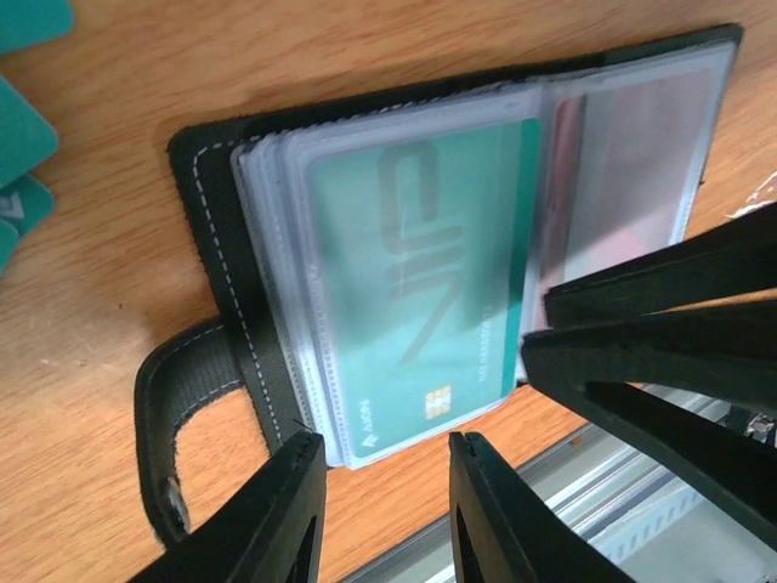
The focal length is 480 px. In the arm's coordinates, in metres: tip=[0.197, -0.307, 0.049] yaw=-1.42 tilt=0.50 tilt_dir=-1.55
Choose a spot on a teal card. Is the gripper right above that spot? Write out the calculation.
Teal card: at (421, 224)
Going straight down, the gripper lands at: (337, 380)
Error right in the picture ~ 0.021 m
Error up in the picture ~ 0.037 m
Picture right, in the arm's axes = (cos(yaw), sin(yaw)) = (cos(-1.42), sin(-1.42)) = (0.150, -0.989)
Picture up, in the arm's axes = (-sin(yaw), cos(yaw)) = (0.989, 0.150)
Move = error right * picture right + error up * picture up = 0.021 * (0.150, -0.989) + 0.037 * (0.989, 0.150) = (0.040, -0.015) m
Target = tip + move = (0.197, -0.307) + (0.040, -0.015) = (0.237, -0.322) m
Distance to move = sqrt(0.040**2 + (-0.015)**2) = 0.043 m
Lined up (within 0.02 m)? 0.043 >= 0.02, so no
